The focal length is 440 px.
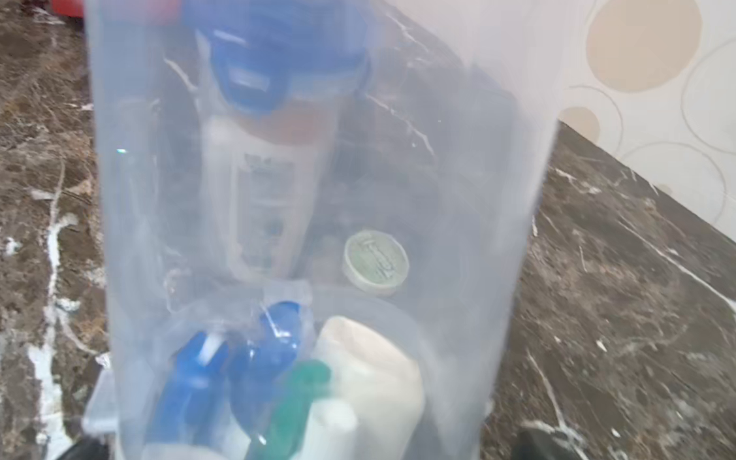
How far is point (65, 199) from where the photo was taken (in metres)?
0.259

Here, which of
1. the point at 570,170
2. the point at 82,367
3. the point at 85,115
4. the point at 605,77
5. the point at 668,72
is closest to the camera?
the point at 82,367

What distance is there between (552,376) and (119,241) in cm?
26.9

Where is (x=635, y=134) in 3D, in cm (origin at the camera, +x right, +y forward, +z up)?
(29.4, 53.1, 10.1)

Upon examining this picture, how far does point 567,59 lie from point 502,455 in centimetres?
47.4

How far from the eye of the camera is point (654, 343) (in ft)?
1.083

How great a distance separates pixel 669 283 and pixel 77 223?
1.431 feet

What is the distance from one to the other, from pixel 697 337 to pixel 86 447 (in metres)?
0.390

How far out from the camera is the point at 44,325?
20.6 centimetres

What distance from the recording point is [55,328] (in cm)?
20.6

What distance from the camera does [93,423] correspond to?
0.176m

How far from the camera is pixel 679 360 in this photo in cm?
32.5

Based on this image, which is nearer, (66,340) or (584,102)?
(66,340)

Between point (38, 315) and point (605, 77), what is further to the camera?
point (605, 77)

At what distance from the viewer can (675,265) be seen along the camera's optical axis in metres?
0.401

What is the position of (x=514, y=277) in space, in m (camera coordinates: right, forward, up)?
(0.104, 0.339, -0.031)

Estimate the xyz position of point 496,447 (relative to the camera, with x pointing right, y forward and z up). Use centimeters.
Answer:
(6.3, 24.1, -10.3)

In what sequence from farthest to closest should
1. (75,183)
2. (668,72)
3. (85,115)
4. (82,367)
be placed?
(668,72), (85,115), (75,183), (82,367)

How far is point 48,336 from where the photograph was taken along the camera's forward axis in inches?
8.01

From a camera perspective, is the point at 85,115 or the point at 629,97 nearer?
the point at 85,115

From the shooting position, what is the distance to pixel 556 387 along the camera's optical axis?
27.9 cm

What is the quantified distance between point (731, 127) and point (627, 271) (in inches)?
8.46

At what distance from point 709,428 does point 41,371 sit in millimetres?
370
